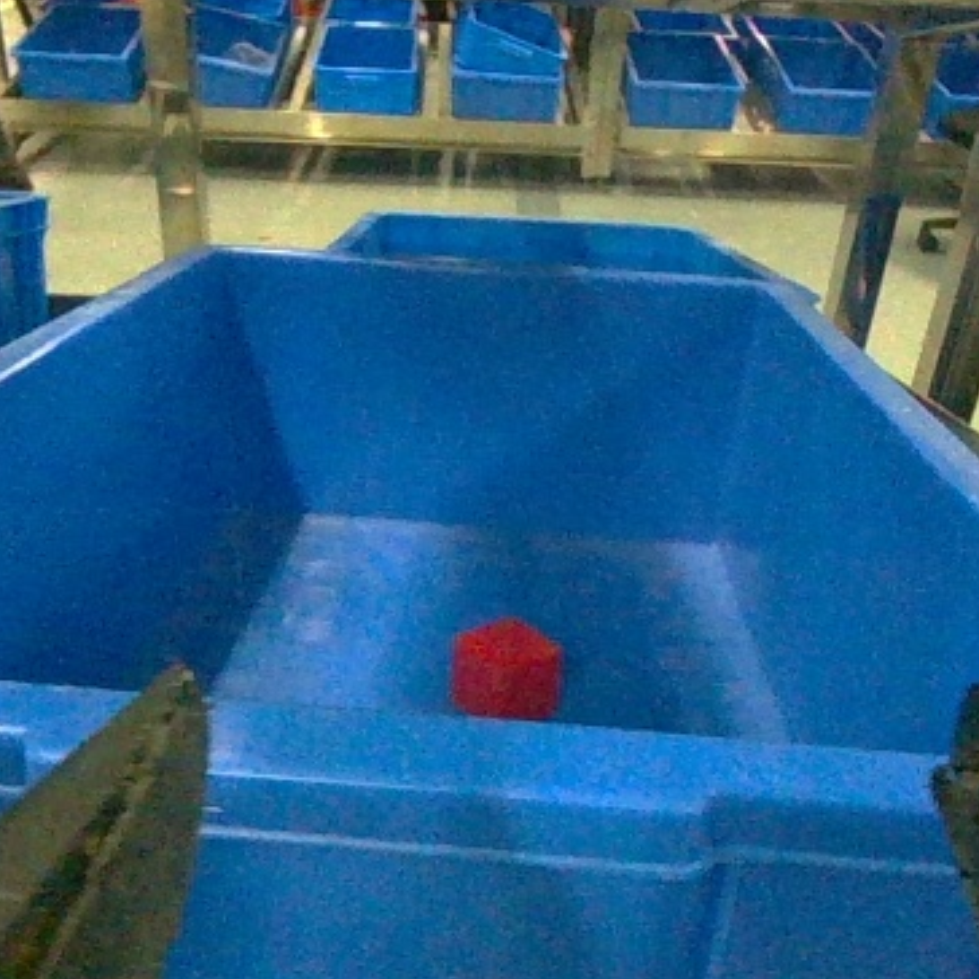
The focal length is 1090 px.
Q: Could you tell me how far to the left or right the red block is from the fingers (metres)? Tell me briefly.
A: 0.003 m left, roughly.
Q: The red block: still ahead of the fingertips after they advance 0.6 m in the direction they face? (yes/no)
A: No.
